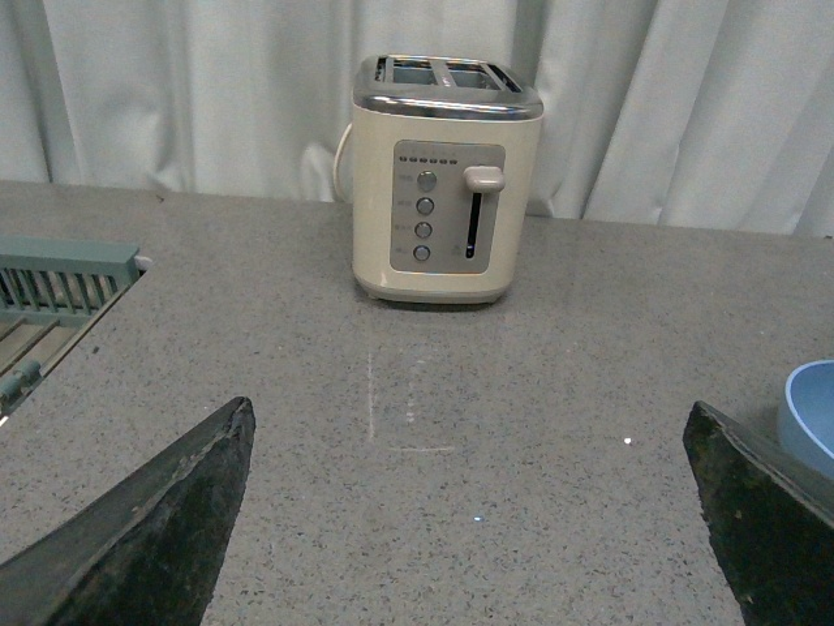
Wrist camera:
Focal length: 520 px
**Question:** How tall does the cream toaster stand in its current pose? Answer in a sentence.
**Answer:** In this pose, the height of the cream toaster is 0.190 m.

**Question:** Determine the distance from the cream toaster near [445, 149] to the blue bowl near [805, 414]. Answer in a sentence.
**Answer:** As the crow flies, the cream toaster near [445, 149] to the blue bowl near [805, 414] is 0.323 m.

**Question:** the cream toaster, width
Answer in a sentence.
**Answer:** The real-world width of the cream toaster is close to 0.143 m.

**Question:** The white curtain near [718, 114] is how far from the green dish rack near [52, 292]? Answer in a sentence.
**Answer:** A string stretched from the green dish rack near [52, 292] to the white curtain near [718, 114] would measure 0.794 m.

